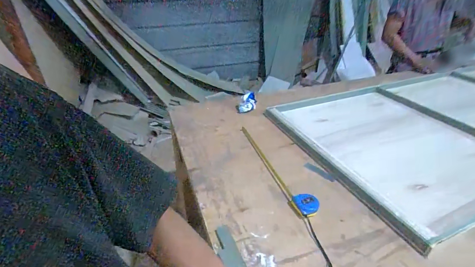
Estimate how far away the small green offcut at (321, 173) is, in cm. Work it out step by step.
Edge pixels: (305, 163), (334, 180)
Physical span ≈ 11.4 cm
Span in the image = sqrt((334 - 305)^2 + (180 - 163)^2) = 34 px
Focal length ≈ 260 px
Depth = focal length * physical span / span in the image = 260 * 11.4 / 34 = 87.2 cm
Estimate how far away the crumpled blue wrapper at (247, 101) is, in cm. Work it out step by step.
Edge pixels: (247, 92), (247, 112)
Physical span ≈ 9.8 cm
Span in the image = 112 - 92 = 20 px
Depth = focal length * physical span / span in the image = 260 * 9.8 / 20 = 127.4 cm
